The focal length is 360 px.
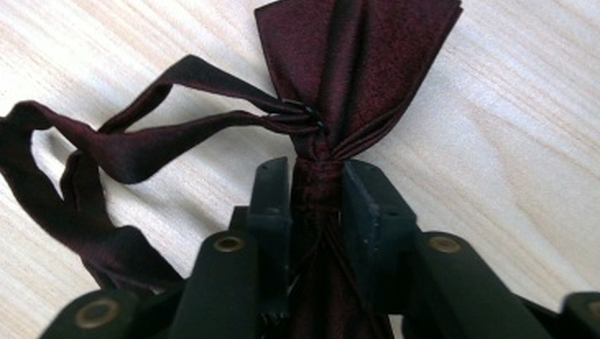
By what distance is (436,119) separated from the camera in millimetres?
121

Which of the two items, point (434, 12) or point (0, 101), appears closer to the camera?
point (434, 12)

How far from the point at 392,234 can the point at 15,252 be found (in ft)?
0.445

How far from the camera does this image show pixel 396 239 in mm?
75

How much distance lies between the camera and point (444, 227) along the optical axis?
0.405ft

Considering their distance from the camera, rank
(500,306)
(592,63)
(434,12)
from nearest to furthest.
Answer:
1. (500,306)
2. (434,12)
3. (592,63)

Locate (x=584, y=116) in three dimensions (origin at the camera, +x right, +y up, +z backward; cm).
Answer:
(9.3, 1.7, -12.0)

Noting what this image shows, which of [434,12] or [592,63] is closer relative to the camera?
[434,12]

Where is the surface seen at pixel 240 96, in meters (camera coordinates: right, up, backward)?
(-0.016, 0.019, -0.093)

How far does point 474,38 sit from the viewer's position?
0.119m

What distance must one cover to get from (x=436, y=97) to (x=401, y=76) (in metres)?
0.033

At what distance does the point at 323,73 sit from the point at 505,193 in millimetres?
76

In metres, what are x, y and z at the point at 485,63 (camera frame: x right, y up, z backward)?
(0.061, 0.035, -0.120)

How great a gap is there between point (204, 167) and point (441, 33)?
0.083 metres

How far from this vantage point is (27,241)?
0.126 metres

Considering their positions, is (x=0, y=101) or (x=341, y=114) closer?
(x=341, y=114)

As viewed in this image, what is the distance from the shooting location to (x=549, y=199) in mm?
122

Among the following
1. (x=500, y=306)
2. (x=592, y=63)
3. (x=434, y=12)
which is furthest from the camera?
(x=592, y=63)

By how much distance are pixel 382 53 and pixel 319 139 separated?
0.090ft

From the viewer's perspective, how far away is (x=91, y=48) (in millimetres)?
122

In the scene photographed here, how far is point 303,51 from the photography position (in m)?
0.095

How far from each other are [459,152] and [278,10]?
74mm

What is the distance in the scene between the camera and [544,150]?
12.1cm
